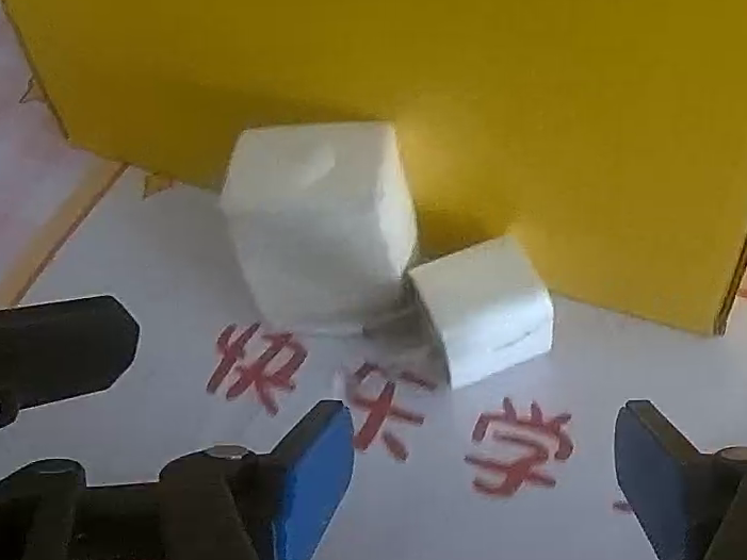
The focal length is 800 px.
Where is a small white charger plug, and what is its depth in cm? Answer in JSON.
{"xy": [483, 308], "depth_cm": 18.6}
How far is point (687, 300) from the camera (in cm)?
19.8
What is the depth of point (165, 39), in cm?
20.0
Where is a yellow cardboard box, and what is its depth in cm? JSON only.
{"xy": [398, 20], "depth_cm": 16.5}
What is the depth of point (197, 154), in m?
0.238
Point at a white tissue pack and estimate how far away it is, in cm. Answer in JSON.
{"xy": [323, 212], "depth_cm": 17.8}
